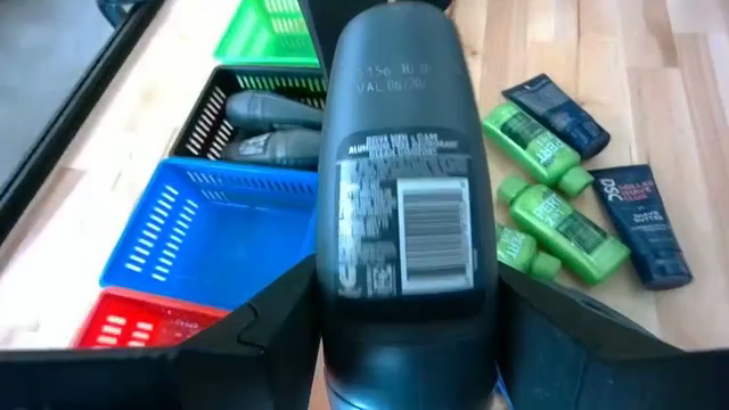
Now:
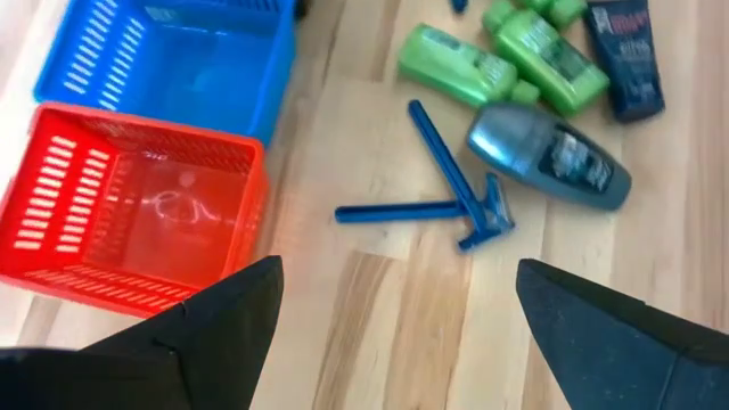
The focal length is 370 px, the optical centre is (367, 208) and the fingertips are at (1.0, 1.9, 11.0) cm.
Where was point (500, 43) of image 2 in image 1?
[516, 216]
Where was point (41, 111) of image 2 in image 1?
[103, 295]
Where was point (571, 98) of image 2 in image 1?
[593, 269]
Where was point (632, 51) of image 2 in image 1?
[646, 221]
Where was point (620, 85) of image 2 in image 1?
[641, 254]
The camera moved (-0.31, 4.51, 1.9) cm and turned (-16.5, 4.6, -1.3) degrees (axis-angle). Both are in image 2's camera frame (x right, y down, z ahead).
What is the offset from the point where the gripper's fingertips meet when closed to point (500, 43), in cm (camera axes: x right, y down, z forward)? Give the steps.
In image 1: (516, 216)
Lens distortion: small
Corrected for the turn = (516, 216) rotated by (16.5, -4.6, 1.3) degrees = (488, 112)
Shift in y = 112 − 43 = 69 px
Pixels from centre = 112 − 208 = -96 px
Depth = (focal length × move down − pixels from centre × move ahead) ÷ shift = (370 × 4.51 − (-96) × 1.9) ÷ 69 = (1668.7 − (-182.4)) ÷ 69 = 1851.1 ÷ 69 = 26.8 cm
Right of the camera = (x − centre x) × depth ÷ focal length = (500 − 367) × 26.8 ÷ 370 = 9.6 cm
Down from the camera = (y − centre y) × depth ÷ focal length = (43 − 208) × 26.8 ÷ 370 = -12.0 cm
From the fingertips = (right, down, depth) − fingertips = (9.6, -12.0, 26.8) − (1.0, 1.9, 11.0) = (8.6, -13.9, 15.8) cm
Between the fingers? no
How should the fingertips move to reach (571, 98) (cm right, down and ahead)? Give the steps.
In image 1: (593, 269)
Lens distortion: small
Corrected for the turn = (593, 269) rotated by (16.5, -4.6, 1.3) degrees = (552, 166)
Shift in y = 166 − 98 = 68 px
Pixels from centre = 166 − 208 = -42 px
Depth = (focal length × move down − pixels from centre × move ahead) ÷ shift = (370 × 4.51 − (-42) × 1.9) ÷ 68 = (1668.7 − (-79.8)) ÷ 68 = 1748.5 ÷ 68 = 25.7 cm
Right of the camera = (x − centre x) × depth ÷ focal length = (571 − 367) × 25.7 ÷ 370 = 14.2 cm
Down from the camera = (y − centre y) × depth ÷ focal length = (98 − 208) × 25.7 ÷ 370 = -7.6 cm
From the fingertips = (right, down, depth) − fingertips = (14.2, -7.6, 25.7) − (1.0, 1.9, 11.0) = (13.2, -9.5, 14.7) cm
Between the fingers? no
